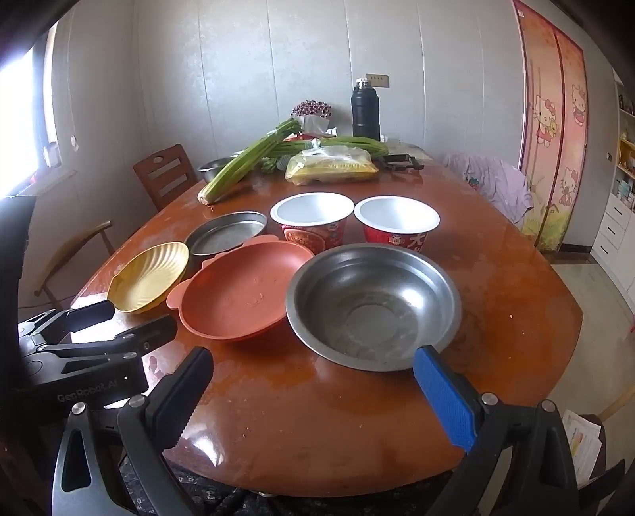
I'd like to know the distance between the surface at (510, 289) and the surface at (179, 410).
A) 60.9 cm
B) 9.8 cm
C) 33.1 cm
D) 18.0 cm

C) 33.1 cm

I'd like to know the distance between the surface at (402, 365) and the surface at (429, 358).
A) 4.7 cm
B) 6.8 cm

A) 4.7 cm

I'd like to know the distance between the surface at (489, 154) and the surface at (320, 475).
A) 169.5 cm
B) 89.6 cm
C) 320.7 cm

A) 169.5 cm

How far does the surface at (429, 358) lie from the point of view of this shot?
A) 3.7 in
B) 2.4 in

A) 3.7 in

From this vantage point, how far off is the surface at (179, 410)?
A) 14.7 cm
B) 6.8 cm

B) 6.8 cm

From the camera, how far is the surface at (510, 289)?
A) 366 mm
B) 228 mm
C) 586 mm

B) 228 mm

